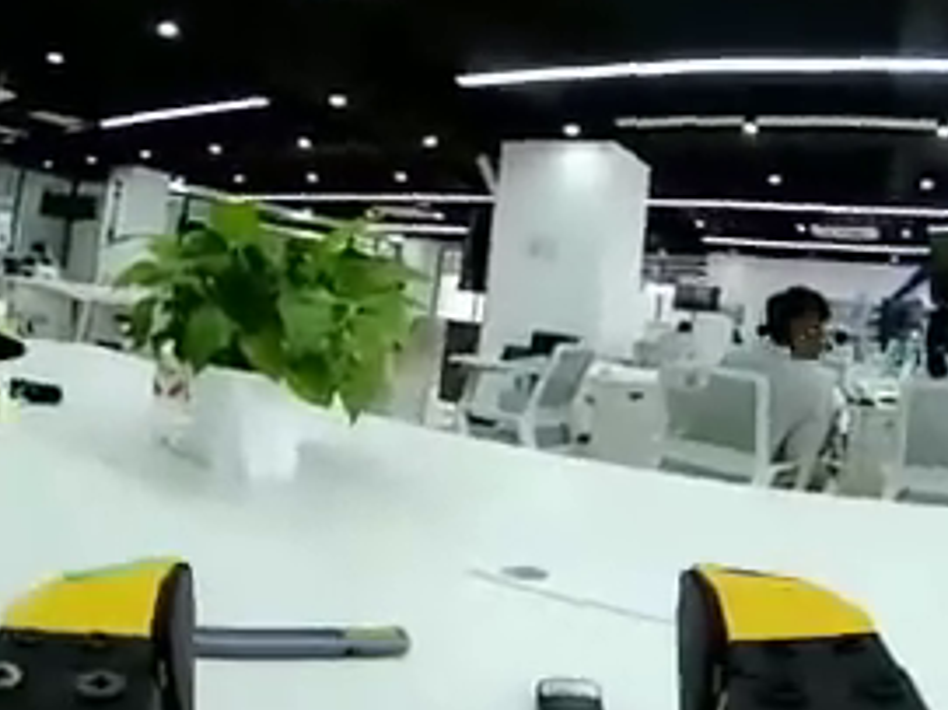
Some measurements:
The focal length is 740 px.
For someone standing in front of the camera and facing it, is the plant to their left or right?

Right.

Using screen coordinates where y increases downward, is the dy needed to move a cursor from the laser pointer to the plant positive or negative?

Negative.

Where would you grab the laser pointer, its left or right side, to pull it in toward the middle of the image?

Right.

